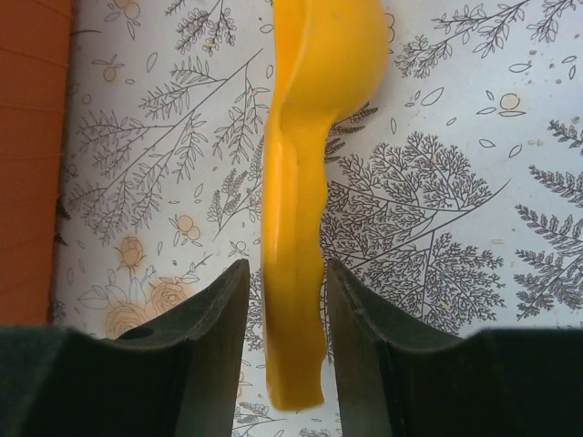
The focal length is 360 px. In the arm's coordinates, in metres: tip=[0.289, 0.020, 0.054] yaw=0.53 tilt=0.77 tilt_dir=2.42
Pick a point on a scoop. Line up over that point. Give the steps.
Scoop: pixel (331, 41)
Where the gripper would land: (288, 268)
Gap right in the image ≈ 0.019 m
Gap up in the image ≈ 0.084 m
Image right, in the arm's axes = (cos(yaw), sin(yaw)) = (cos(0.53), sin(0.53)) = (0.863, 0.506)
Image up, in the arm's axes = (-sin(yaw), cos(yaw)) = (-0.506, 0.863)
Move = gap right * image right + gap up * image up = 0.019 * (0.863, 0.506) + 0.084 * (-0.506, 0.863) = (-0.026, 0.082) m
Target = tip + move = (0.289, 0.020) + (-0.026, 0.082) = (0.263, 0.102) m
Distance to move = sqrt((-0.026)^2 + 0.082^2) = 0.086 m
Lined up to begin with (within 0.02 m)? 0.086 >= 0.02, so no
